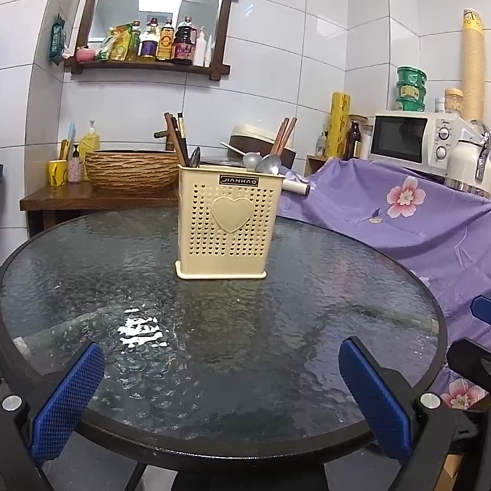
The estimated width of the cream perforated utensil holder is 0.132 m.
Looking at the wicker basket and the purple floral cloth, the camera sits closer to the purple floral cloth.
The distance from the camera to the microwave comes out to 0.903 m.
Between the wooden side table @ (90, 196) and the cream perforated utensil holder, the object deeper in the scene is the wooden side table.
